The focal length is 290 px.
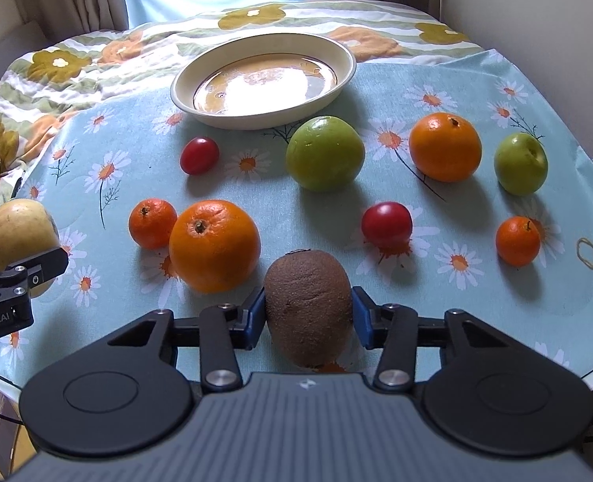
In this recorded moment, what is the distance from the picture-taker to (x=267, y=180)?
0.747ft

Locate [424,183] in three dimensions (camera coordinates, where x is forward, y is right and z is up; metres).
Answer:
(0.216, 0.102, 0.045)

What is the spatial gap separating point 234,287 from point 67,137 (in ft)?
1.163

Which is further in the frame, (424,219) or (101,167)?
(101,167)

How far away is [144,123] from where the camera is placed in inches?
11.35

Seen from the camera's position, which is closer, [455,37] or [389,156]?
[389,156]

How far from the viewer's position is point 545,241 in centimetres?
17.8

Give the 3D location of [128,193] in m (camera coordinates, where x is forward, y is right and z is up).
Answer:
(0.236, -0.155, 0.042)

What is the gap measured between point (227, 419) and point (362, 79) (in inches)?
13.51

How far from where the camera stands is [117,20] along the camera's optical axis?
101.9 centimetres

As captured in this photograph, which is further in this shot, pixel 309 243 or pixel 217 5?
pixel 217 5

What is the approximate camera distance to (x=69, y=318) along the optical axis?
178 millimetres

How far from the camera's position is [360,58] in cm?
64.0

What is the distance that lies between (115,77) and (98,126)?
2.290 ft

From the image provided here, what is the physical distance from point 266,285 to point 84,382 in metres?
0.096

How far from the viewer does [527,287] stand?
0.534 feet

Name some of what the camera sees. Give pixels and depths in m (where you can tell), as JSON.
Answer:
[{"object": "brown kiwi", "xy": [308, 312], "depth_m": 0.122}, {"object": "cream plate", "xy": [264, 114], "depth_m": 0.221}, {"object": "small mandarin", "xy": [518, 241], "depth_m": 0.157}, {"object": "small green apple", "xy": [521, 169], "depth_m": 0.173}, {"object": "red tomato", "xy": [387, 224], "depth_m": 0.175}, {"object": "rubber band", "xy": [588, 253]}]

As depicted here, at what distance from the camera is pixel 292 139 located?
0.641 ft
